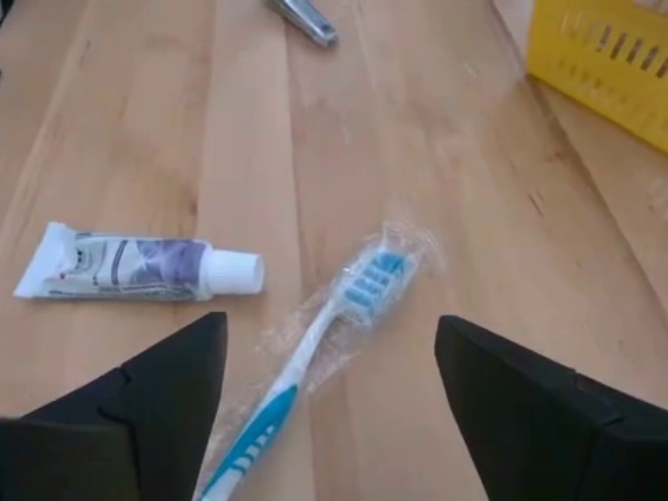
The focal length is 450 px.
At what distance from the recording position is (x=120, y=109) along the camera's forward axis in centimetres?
24.4

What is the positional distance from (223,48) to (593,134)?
21.4 centimetres

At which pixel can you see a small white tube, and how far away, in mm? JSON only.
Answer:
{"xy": [135, 265], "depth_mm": 165}

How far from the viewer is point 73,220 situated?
20.1 cm

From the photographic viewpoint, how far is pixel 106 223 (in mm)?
200

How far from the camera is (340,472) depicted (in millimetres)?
146

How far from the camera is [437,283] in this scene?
0.611ft

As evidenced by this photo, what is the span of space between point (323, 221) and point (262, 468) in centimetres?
10.3

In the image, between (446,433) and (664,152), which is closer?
(446,433)

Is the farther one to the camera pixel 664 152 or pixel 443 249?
pixel 664 152

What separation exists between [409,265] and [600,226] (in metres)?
0.089

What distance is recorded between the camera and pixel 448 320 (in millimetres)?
105

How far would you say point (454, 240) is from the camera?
19.8 cm

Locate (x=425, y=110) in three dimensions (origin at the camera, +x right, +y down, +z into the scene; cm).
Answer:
(4.8, -7.4, 24.5)

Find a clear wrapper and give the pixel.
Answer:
[323,341]

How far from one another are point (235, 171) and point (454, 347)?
0.153 meters

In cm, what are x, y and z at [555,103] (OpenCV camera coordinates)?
(11.7, -7.8, 24.8)

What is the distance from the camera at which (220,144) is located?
0.229 m

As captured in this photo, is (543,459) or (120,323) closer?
(543,459)
